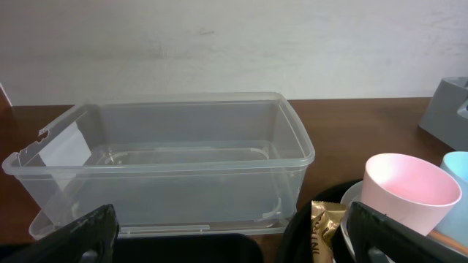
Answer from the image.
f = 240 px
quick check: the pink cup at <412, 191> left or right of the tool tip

Pretty sure it's right.

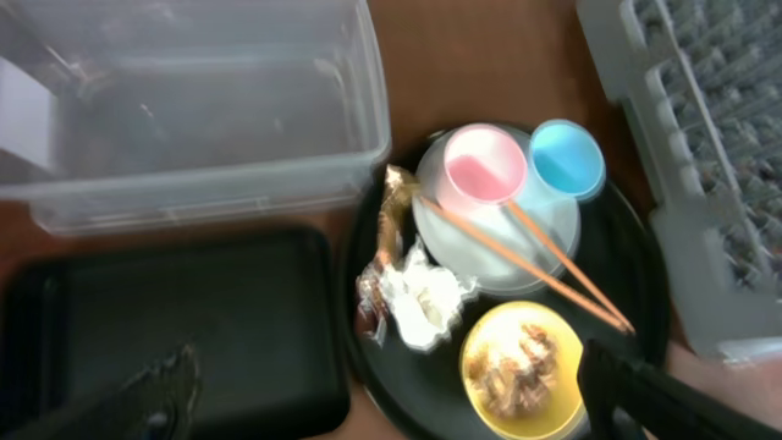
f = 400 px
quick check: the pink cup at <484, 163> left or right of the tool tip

Pretty sure it's right.

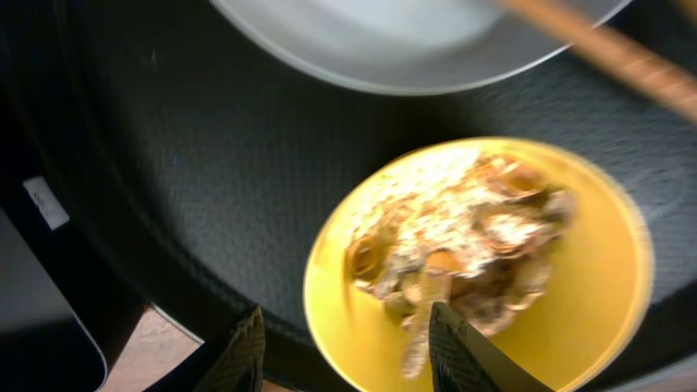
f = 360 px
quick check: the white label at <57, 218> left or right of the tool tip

Pretty sure it's left.

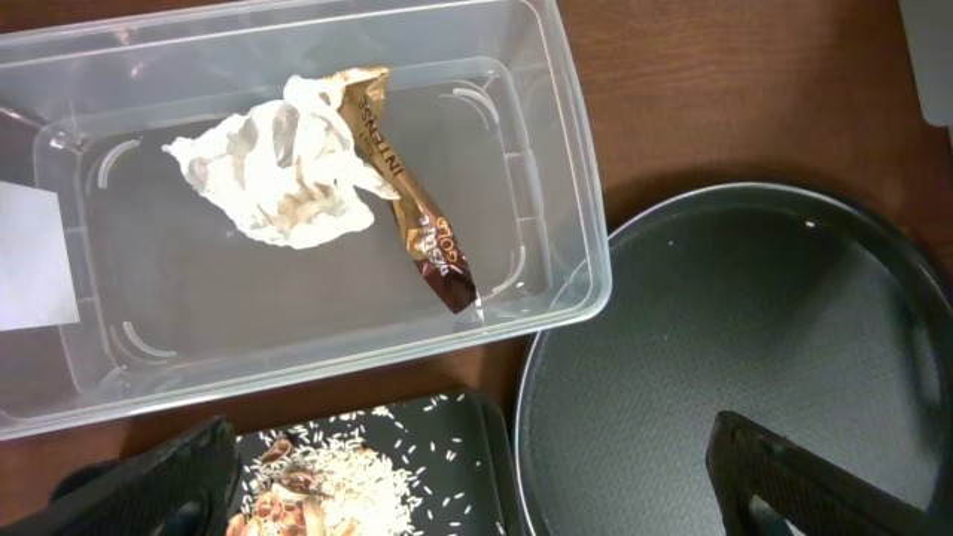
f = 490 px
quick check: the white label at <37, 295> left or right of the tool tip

Pretty sure it's left.

